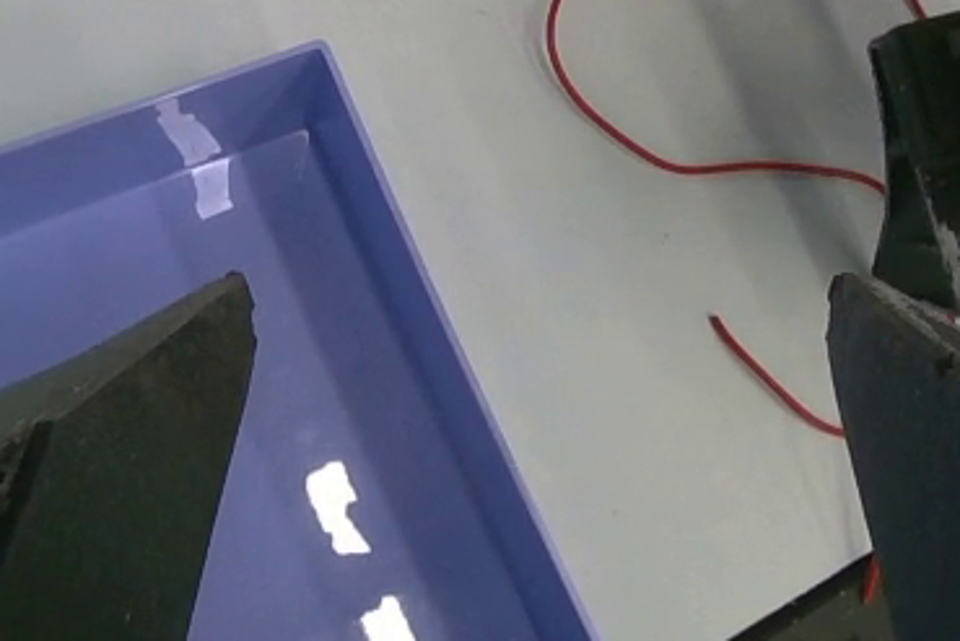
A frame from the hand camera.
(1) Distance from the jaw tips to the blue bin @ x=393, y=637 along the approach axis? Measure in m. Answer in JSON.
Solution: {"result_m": 0.013}
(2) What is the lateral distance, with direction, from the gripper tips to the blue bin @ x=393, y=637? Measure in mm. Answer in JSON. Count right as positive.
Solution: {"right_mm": -49}
